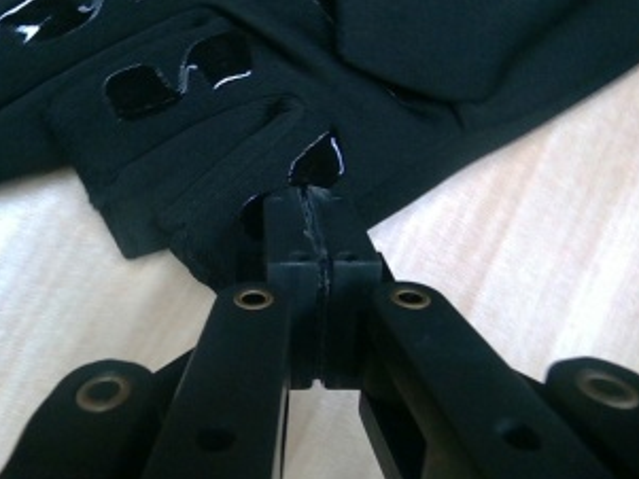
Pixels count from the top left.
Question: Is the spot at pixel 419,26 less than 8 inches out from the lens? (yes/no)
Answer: Yes

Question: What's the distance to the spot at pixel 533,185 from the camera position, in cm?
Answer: Around 13.2 centimeters

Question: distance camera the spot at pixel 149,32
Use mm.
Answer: Around 90 millimeters

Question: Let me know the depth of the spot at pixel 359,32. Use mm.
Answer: Around 101 millimeters

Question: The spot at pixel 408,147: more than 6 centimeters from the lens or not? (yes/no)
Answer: Yes

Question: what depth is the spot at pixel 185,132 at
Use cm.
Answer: Around 9.1 centimeters

